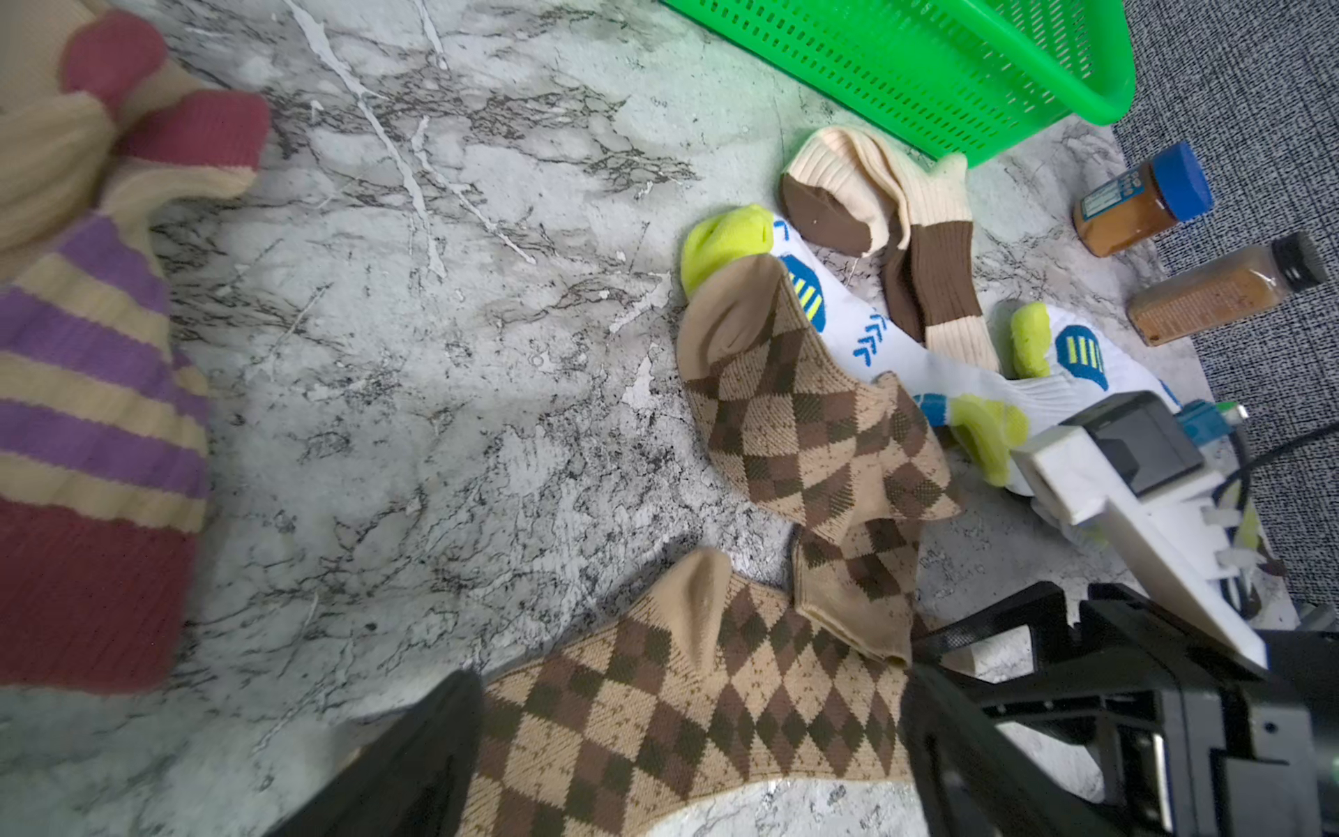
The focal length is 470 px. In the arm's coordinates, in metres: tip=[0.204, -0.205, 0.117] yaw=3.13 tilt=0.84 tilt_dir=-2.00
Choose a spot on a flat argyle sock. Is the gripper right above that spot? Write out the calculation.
Flat argyle sock: pixel (689, 710)
Where the gripper would land: (574, 630)
Error right in the image ~ 0.048 m
Error up in the image ~ -0.030 m
Image right, in the arm's axes = (cos(yaw), sin(yaw)) = (cos(3.13), sin(3.13)) = (-1.000, 0.012)
Image up, in the arm's axes = (-sin(yaw), cos(yaw)) = (-0.012, -1.000)
Move = error right * image right + error up * image up = 0.048 * (-1.000, 0.012) + (-0.030) * (-0.012, -1.000) = (-0.048, 0.031) m
Goal = tip + move = (0.204, -0.205) + (-0.048, 0.031) = (0.156, -0.174) m
Length of the move = sqrt((-0.048)**2 + 0.031**2) = 0.057 m
Lined up (within 0.02 m)? 0.057 >= 0.02, so no
